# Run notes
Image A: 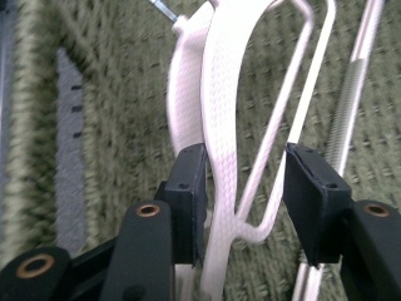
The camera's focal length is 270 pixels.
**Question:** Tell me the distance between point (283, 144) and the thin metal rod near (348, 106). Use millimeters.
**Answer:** 59 millimeters

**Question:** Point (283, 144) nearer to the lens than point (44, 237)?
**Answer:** nope

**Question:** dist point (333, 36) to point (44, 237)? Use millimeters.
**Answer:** 241 millimeters

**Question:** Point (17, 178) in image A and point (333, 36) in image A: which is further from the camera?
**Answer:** point (333, 36) in image A

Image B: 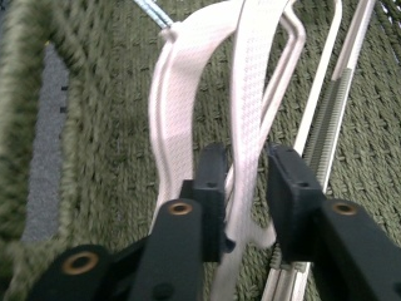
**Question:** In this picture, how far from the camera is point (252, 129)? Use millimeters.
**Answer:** 95 millimeters

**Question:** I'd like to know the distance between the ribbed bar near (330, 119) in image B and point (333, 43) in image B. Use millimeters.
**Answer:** 78 millimeters

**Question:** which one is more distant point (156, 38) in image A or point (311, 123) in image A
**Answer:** point (156, 38) in image A

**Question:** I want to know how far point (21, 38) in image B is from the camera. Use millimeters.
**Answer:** 88 millimeters

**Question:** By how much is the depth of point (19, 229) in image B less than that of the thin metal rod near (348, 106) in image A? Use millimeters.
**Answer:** 119 millimeters

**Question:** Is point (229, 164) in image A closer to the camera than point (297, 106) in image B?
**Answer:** yep

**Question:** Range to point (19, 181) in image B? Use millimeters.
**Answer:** 80 millimeters

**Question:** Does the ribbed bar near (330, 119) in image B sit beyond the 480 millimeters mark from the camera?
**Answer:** nope

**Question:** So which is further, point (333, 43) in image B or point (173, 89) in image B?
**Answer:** point (333, 43) in image B

